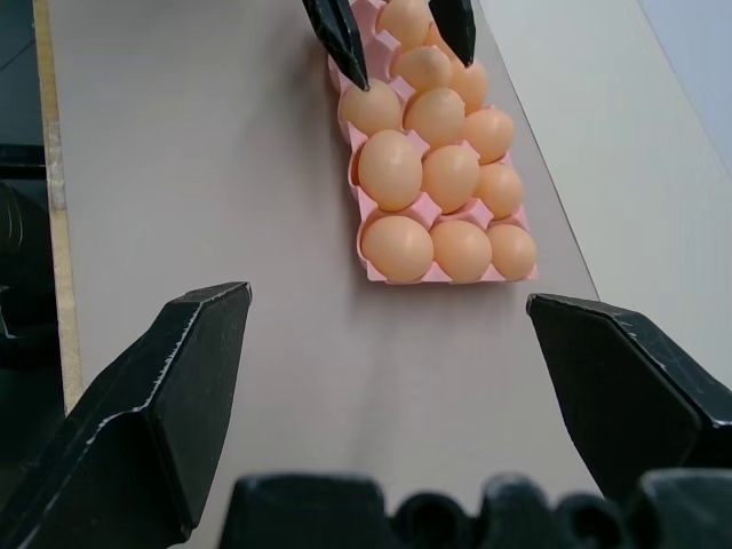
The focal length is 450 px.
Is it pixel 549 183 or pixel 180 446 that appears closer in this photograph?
pixel 180 446

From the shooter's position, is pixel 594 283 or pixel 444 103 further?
pixel 594 283

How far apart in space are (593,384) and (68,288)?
0.221 m

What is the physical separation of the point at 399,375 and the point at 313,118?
0.178 m

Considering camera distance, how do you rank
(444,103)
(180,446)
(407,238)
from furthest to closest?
(444,103)
(407,238)
(180,446)

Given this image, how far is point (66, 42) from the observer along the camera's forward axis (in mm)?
259

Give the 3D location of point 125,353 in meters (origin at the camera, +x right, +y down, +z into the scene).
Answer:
(-0.033, 0.011, 0.064)

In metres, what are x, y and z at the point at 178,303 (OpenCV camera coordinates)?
(-0.030, 0.005, 0.074)

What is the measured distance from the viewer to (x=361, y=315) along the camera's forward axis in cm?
26.2

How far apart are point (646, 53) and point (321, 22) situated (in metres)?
0.593

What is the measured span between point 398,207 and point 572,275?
18.1cm

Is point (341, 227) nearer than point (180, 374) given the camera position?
No

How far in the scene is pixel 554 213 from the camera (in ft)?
1.259

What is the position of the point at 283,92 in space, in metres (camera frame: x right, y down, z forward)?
(-0.053, -0.121, 0.303)

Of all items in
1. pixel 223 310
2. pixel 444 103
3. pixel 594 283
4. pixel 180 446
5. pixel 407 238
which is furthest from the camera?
pixel 594 283

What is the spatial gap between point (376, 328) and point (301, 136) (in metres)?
0.134

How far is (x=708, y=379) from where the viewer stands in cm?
6.2

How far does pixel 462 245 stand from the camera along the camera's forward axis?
0.884ft

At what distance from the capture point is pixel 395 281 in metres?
0.252

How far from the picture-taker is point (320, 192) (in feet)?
0.938

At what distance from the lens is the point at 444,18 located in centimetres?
26.5

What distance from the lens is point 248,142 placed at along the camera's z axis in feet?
0.900

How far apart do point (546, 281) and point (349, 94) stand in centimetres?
20.0
